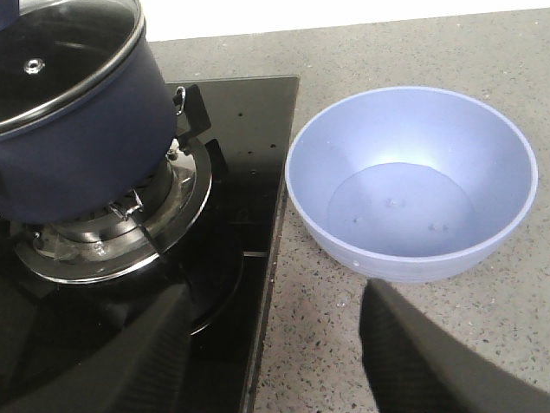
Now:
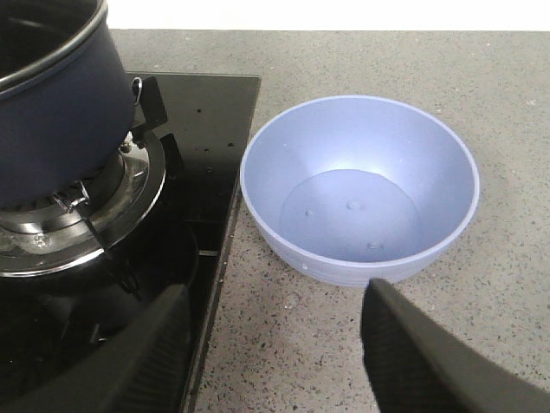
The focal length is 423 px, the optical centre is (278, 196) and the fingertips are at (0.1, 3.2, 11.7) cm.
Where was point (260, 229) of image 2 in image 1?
[308, 227]
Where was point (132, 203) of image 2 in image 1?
[182, 208]
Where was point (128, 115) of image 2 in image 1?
[171, 126]
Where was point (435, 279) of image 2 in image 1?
[493, 272]
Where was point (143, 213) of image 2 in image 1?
[193, 217]
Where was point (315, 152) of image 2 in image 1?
[360, 147]
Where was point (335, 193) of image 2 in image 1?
[383, 188]
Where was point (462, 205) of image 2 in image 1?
[519, 194]
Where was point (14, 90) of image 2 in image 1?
[62, 111]
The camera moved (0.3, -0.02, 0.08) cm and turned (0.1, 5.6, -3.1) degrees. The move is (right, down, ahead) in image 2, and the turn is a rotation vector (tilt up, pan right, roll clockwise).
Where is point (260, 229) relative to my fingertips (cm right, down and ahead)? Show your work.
In image 1: (308, 227)
Lens distortion: small
With the camera's turn undone = (308, 227) rotated by (-0.1, -5.6, 3.1) degrees = (265, 228)
Shift in x = 265 - 260 = 5 px, too small to triangulate
Depth by eye ≈ 25.5 cm
Right of the camera = (x - centre x) * depth / focal length = (260 - 278) * 25.5 / 423 = -1.1 cm
Down from the camera = (y - centre y) * depth / focal length = (229 - 196) * 25.5 / 423 = 2.0 cm
Offset = (right, down, depth) - fingertips = (-1.1, 2.0, 25.5) - (0.1, 3.2, 11.7) = (-1.2, -1.2, 13.8) cm
Between the fingers? no
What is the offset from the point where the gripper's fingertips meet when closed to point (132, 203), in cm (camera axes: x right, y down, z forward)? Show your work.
In image 1: (182, 208)
Lens distortion: small
With the camera's turn undone = (182, 208) rotated by (-0.1, -5.6, 3.1) degrees = (137, 203)
Shift in x = 137 - 132 = 5 px, too small to triangulate
Depth by eye ≈ 34.2 cm
Right of the camera = (x - centre x) * depth / focal length = (132 - 278) * 34.2 / 423 = -11.8 cm
Down from the camera = (y - centre y) * depth / focal length = (203 - 196) * 34.2 / 423 = 0.6 cm
Offset = (right, down, depth) - fingertips = (-11.8, 0.6, 34.2) - (0.1, 3.2, 11.7) = (-11.9, -2.6, 22.5) cm
Between the fingers? no
